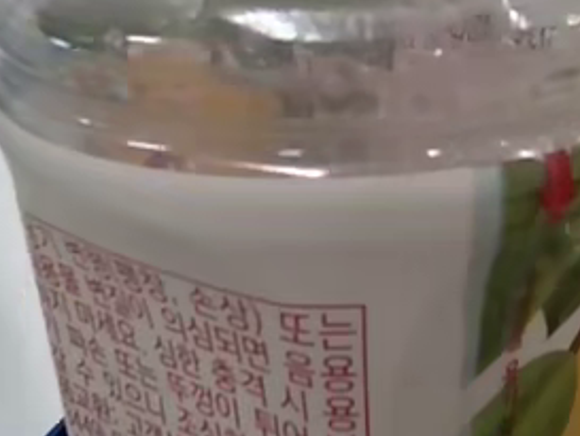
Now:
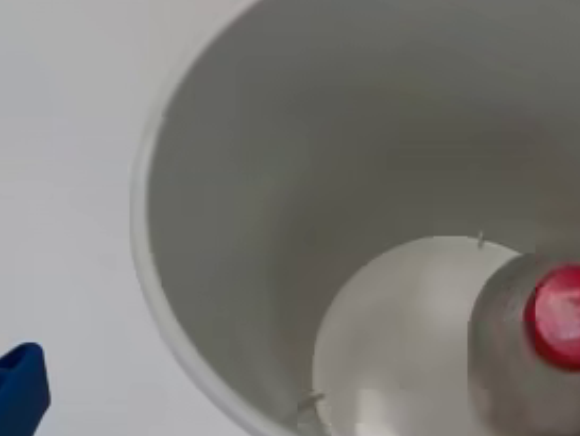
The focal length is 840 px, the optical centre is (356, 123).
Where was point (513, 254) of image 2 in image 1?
hidden
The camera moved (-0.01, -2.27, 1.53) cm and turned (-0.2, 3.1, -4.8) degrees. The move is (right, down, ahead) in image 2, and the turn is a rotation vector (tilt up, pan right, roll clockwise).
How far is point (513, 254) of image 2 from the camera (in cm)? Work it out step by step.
In image 1: hidden, so can't triangulate
Depth ≈ 48.8 cm
